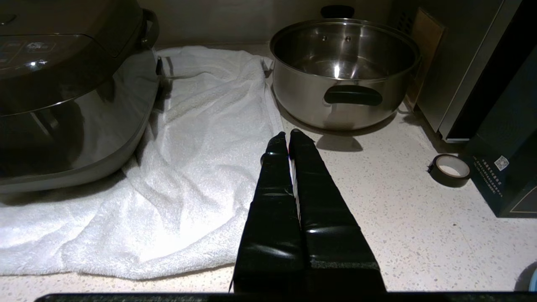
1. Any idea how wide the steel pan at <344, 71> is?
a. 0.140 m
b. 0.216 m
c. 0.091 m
b
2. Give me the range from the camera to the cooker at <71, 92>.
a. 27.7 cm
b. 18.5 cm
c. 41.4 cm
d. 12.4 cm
a
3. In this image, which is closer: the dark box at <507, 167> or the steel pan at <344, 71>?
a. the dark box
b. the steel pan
a
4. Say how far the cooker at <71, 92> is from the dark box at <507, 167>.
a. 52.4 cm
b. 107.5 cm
a
